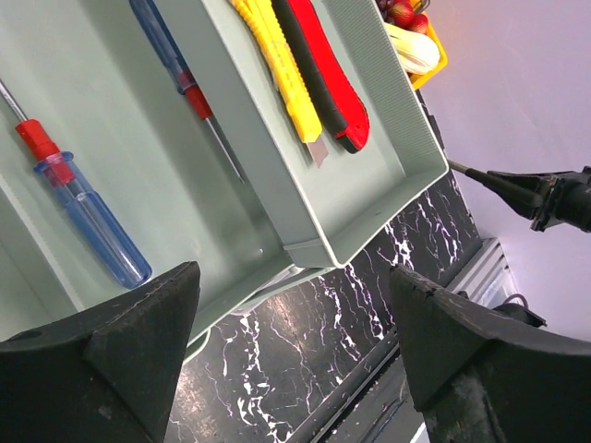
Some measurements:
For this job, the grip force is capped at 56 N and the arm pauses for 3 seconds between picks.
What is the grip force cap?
56 N
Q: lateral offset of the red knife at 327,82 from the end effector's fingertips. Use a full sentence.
The left/right displacement of the red knife at 327,82 relative to the tool tip is 2.4 centimeters to the right.
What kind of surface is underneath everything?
It is a dark, marble-patterned surface with white veins.
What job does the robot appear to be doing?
It seems to be sorting or handling hand tools in a divided tray.
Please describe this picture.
A pale grey-green divided container holds blue-and-red screwdrivers and two utility knives, with black gripper fingers in front and another gripper off to the right.
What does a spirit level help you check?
Whether a surface is level or upright
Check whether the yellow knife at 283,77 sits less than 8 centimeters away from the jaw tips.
No.
